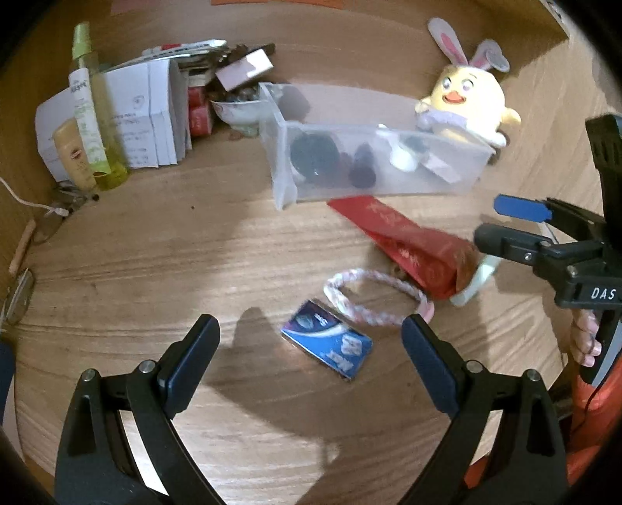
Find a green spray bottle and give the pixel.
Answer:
[93, 116]

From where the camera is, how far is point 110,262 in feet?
0.484

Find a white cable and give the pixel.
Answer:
[23,202]

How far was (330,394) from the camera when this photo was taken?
11.2 cm

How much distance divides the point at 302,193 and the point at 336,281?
87mm

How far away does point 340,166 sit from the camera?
0.612 feet

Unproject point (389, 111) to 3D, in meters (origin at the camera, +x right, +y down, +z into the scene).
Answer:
(0.119, -0.211, 0.302)

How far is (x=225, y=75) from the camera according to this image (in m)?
0.238

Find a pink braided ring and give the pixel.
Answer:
(373, 299)

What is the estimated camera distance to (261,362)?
0.395 ft

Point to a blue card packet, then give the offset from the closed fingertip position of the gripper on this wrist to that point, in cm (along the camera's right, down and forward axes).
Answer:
(331, 343), offset (1.1, 1.6, -0.6)

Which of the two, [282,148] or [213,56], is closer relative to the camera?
[282,148]

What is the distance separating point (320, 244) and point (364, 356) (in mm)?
90

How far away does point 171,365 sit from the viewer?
0.217 feet

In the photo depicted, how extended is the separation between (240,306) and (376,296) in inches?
3.52

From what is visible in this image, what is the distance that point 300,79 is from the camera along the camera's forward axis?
32.7 cm

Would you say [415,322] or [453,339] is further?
[453,339]

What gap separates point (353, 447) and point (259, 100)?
33.2 centimetres

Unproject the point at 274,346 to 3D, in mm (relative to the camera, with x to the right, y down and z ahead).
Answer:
(-21, 54, 128)

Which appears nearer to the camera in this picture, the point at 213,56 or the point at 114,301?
the point at 114,301

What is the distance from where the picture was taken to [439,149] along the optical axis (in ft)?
0.630

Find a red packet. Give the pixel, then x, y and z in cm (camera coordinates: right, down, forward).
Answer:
(408, 244), at (6.5, -0.4, 15.0)

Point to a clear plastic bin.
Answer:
[446, 182]
